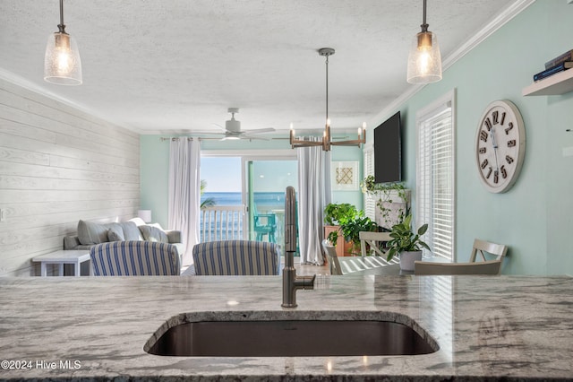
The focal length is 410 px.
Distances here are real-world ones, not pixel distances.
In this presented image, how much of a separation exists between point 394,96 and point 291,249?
14.3ft

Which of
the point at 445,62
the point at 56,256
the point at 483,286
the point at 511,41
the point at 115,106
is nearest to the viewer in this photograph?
the point at 483,286

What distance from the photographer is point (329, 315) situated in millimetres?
1178

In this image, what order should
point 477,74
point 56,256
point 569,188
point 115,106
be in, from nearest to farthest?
1. point 569,188
2. point 477,74
3. point 56,256
4. point 115,106

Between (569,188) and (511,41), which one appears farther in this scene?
(511,41)

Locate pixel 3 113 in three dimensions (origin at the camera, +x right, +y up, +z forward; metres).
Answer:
(-2.74, 0.75, 4.00)

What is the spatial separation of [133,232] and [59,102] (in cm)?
207

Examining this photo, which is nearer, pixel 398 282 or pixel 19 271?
pixel 398 282

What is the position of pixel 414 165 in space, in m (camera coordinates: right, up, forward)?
(1.43, 0.29, 4.65)

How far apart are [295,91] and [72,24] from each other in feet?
8.29

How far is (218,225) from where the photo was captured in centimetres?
796

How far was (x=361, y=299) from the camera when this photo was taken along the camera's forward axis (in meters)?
1.30

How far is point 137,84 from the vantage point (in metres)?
4.46

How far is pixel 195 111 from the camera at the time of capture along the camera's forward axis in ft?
19.4

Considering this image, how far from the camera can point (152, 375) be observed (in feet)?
2.52

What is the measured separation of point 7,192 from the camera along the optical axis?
4.03m

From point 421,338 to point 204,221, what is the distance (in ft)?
23.1

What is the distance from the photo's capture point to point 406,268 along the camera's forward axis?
277 cm

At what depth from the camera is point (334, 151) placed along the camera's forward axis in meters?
7.73

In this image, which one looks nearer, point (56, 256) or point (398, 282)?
point (398, 282)

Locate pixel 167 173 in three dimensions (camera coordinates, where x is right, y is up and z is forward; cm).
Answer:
(-220, 32, 769)

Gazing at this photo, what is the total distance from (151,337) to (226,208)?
6942mm

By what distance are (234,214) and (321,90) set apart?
3.79m
